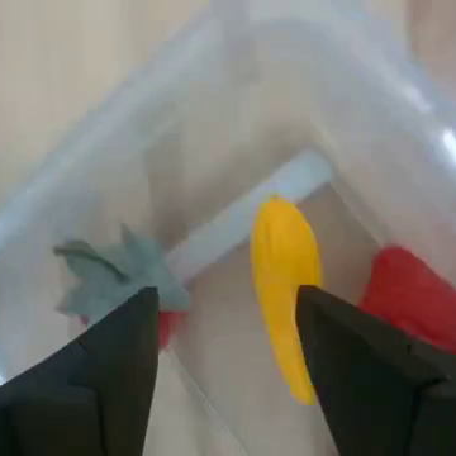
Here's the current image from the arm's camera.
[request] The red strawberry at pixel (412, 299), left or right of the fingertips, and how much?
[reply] right: 5.2 centimeters
